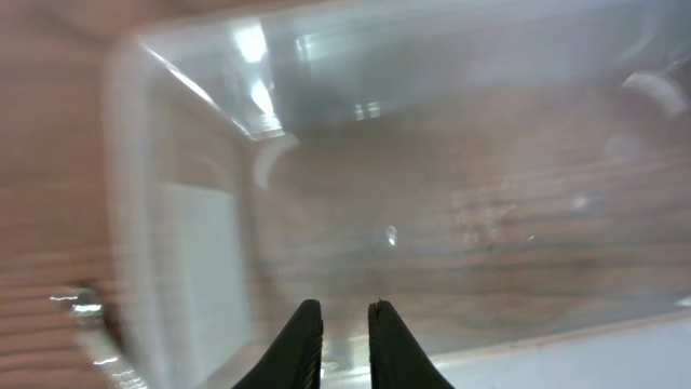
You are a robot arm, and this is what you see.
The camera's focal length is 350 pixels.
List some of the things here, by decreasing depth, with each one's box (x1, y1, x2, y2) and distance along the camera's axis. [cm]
- clear plastic container: [108, 0, 691, 389], 22.7 cm
- silver metal object: [51, 287, 151, 389], 22.6 cm

